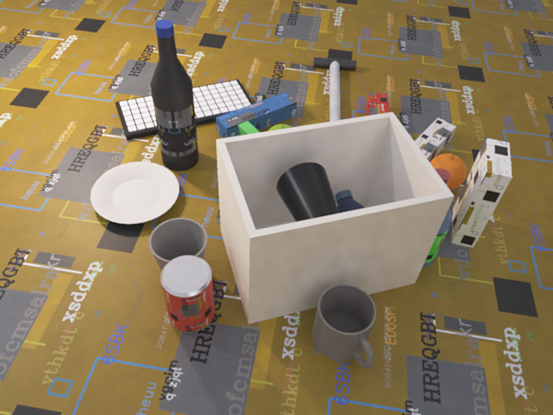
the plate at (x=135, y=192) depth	98.1 cm.
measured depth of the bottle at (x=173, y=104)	91.0 cm.
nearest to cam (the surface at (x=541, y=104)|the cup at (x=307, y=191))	The cup at (x=307, y=191).
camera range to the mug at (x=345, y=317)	81.8 cm.
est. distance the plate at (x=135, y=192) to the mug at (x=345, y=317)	47.1 cm.
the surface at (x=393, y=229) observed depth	73.0 cm.
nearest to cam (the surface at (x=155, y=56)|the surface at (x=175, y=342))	The surface at (x=175, y=342).
